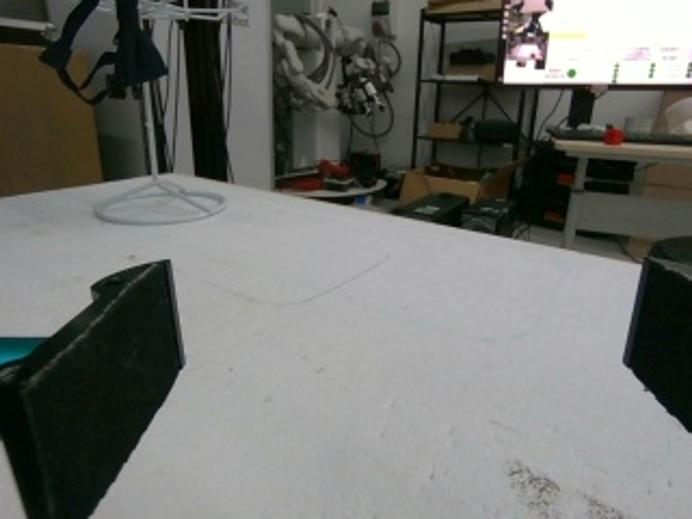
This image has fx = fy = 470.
Question: Locate a rack and estimate the distance from the camera (m).
Answer: (158, 200), 0.56 meters

